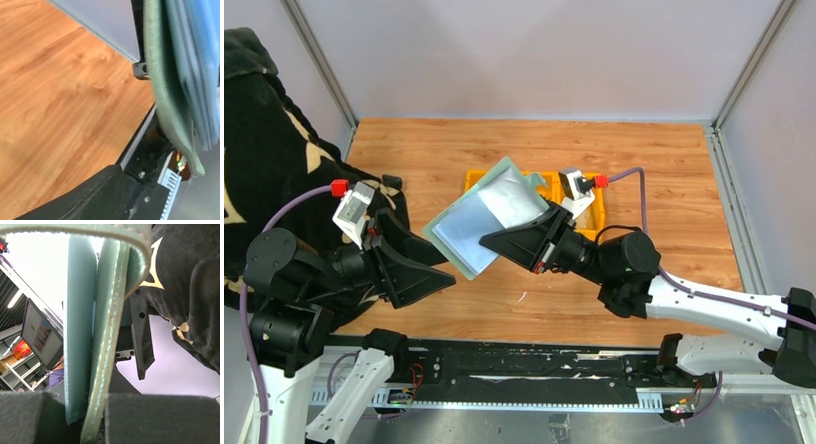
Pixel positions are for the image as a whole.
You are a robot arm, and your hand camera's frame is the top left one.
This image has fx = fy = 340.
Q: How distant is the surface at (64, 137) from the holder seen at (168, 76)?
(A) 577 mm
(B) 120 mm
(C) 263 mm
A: (A)
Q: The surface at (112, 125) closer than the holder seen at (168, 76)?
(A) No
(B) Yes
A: (A)
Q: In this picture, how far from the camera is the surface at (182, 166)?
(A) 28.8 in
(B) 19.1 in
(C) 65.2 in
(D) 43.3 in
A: (A)
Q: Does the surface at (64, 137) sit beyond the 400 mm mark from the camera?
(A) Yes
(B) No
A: (A)
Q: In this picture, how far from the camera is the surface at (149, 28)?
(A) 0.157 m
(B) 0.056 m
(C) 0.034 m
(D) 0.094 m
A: (D)
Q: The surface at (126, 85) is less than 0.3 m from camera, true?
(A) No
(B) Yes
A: (A)
